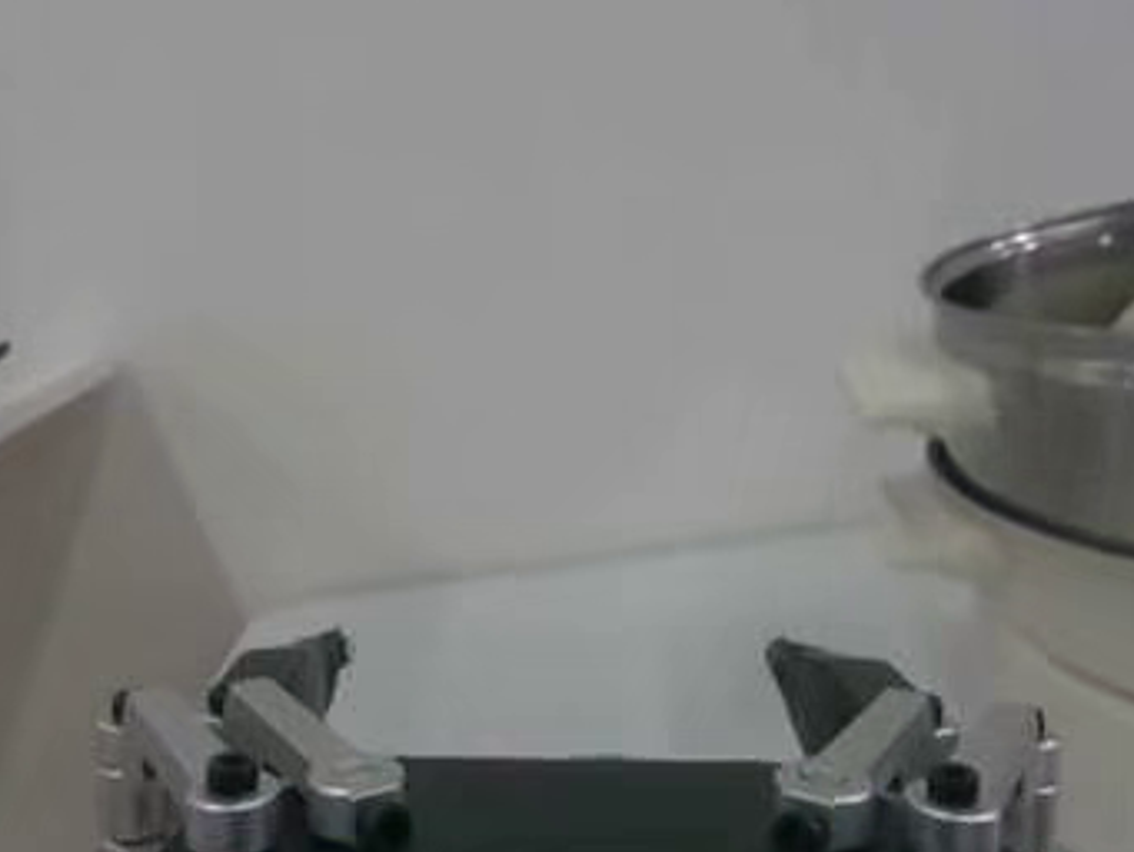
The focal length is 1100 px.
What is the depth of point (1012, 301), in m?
0.506
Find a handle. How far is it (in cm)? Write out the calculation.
Pixel: (919, 394)
Endpoints: (849, 389), (989, 389)
Size in the image = 989 - 849 = 140 px
Physical size: about 5.0 cm
Depth = focal length * physical size / size in the image = 1100 * 5.0 / 140 = 39.3 cm
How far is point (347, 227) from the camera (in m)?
0.737
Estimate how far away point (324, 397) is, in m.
0.766
